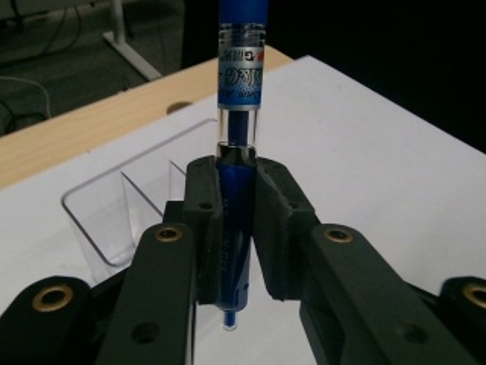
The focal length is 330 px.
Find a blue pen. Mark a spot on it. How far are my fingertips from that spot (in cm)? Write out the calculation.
Where the fingertips would meet: at (239, 204), depth: about 11.4 cm
Blue pen: at (239, 201), depth: about 10.9 cm
Forward = object depth - fingertip depth = 10.9 - 11.4 = -0.5 cm
Right of the fingertips: about 0.0 cm
Down from the fingertips: about -0.1 cm
Total distance = sqrt(forward^2 + right^2 + down^2) = sqrt((-0.5)^2 + 0.0^2 + (-0.1)^2) = 0.5 cm
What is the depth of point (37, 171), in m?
0.368
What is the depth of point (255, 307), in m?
0.269
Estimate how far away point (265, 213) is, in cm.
9.7
